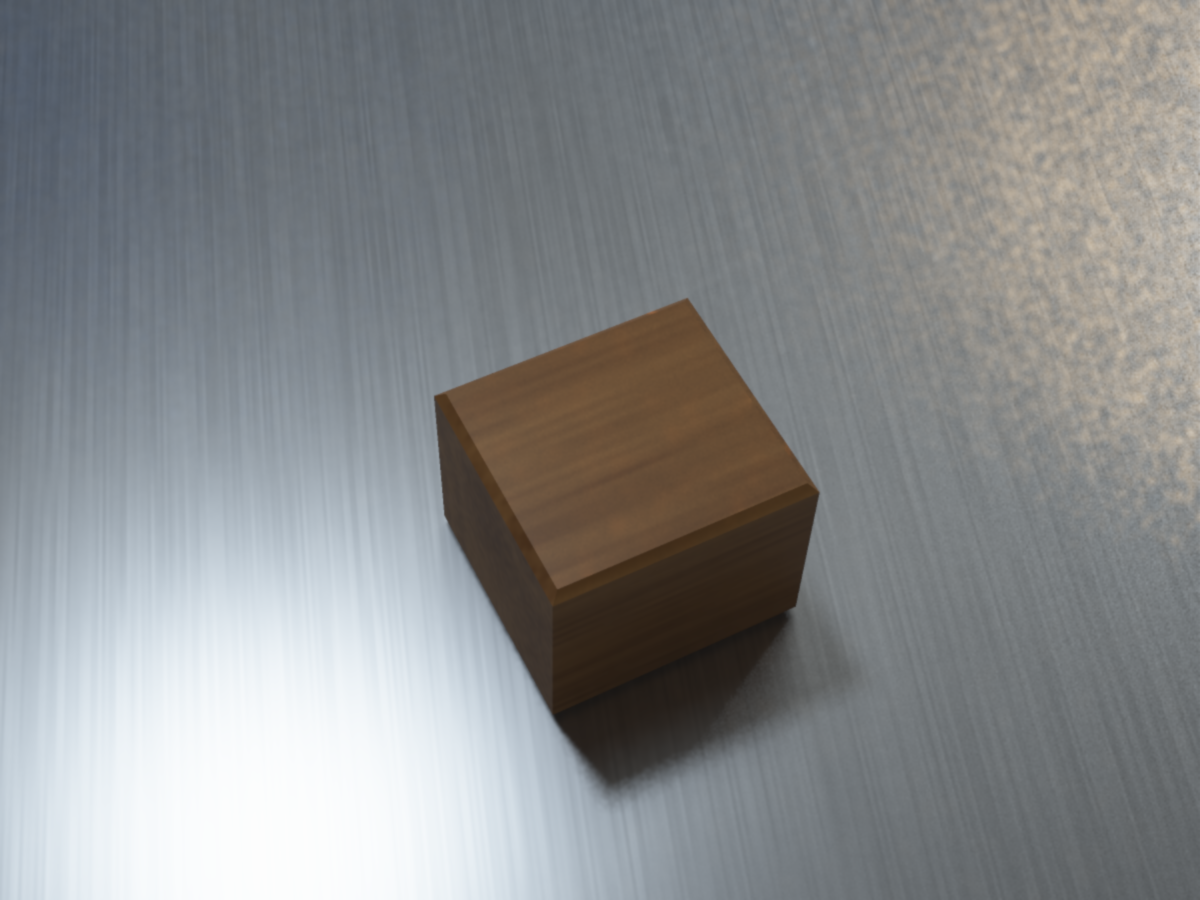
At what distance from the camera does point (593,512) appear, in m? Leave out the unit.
0.256
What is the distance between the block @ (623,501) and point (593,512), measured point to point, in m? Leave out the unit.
0.004
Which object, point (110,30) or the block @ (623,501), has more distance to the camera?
point (110,30)
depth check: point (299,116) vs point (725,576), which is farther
point (299,116)
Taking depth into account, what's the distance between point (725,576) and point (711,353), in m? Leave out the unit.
0.032
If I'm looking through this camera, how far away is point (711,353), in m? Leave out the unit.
0.272
